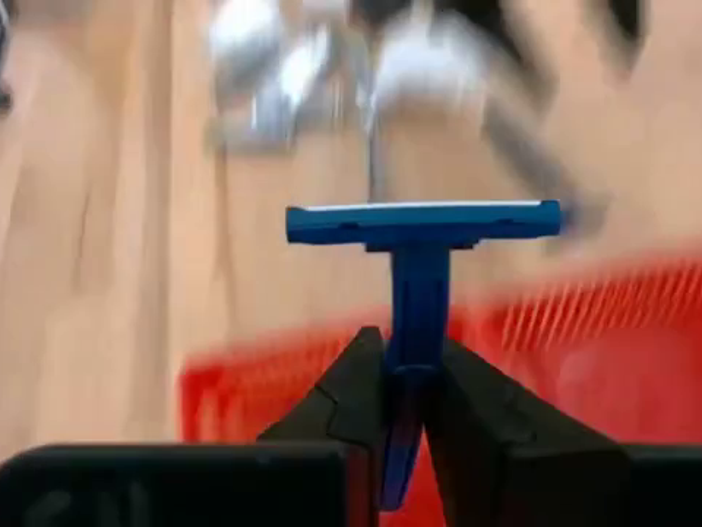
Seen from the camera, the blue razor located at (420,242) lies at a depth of 8 centimetres.
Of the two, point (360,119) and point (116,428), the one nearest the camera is point (116,428).
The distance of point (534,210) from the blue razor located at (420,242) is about 2 centimetres.
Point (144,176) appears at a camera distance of 38 centimetres.
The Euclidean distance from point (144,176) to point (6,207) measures 12 centimetres.
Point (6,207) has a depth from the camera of 39 centimetres.
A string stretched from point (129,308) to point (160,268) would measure 3 centimetres.
